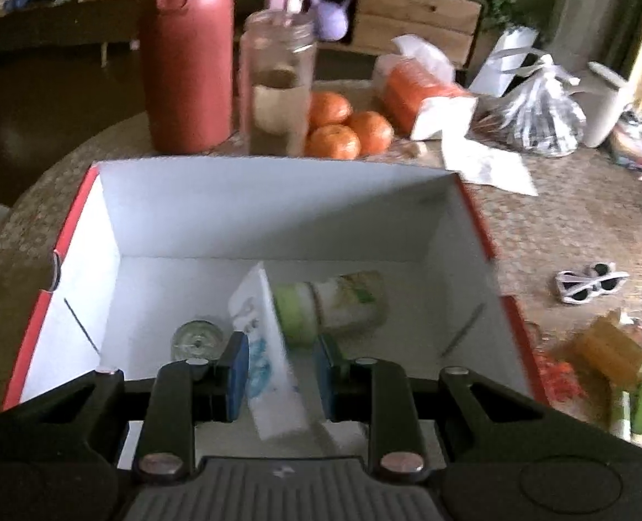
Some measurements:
From where the picture was taken, the plastic bag at column 535, row 113 is about 533mm away.
The camera sees the green-lidded jar at column 330, row 304 at a depth of 290mm.
Looking at the red flask at column 187, row 69 and the tissue pack at column 419, row 97, what sits nearer the lens is the red flask.
